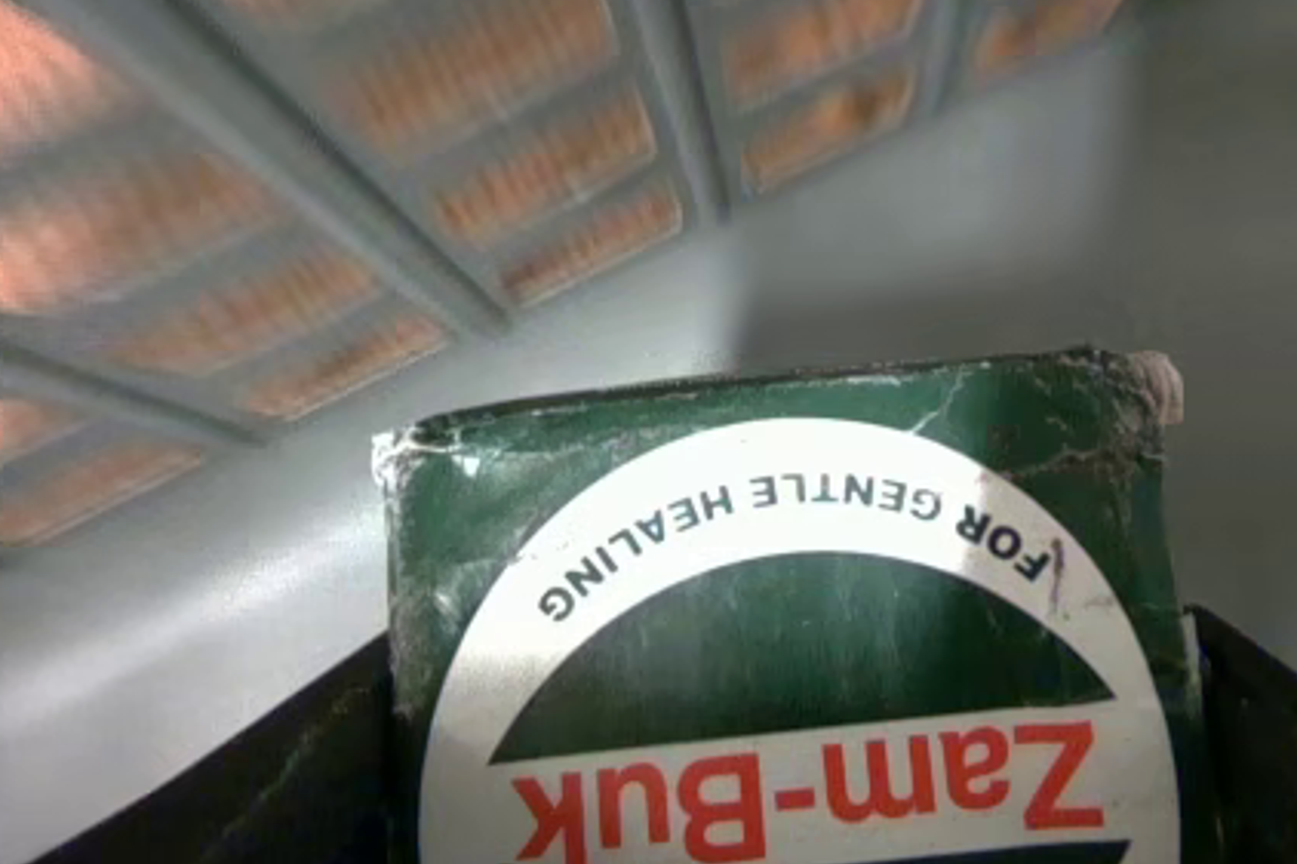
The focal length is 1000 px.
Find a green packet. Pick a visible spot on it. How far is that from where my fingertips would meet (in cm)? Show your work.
Where the fingertips would meet: at (788, 668), depth ≈ 9.5 cm
Green packet: at (785, 631), depth ≈ 7.3 cm
Ahead = object depth - fingertip depth = 7.3 - 9.5 = -2.2 cm
Right of the fingertips ≈ 0.0 cm
Down from the fingertips ≈ -1.1 cm
Distance = sqrt(ahead^2 + right^2 + down^2) = sqrt((-2.2)^2 + 0.0^2 + (-1.1)^2) = 2.5 cm
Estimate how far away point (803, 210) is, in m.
0.15
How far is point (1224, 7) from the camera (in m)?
0.16
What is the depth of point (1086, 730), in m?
0.07
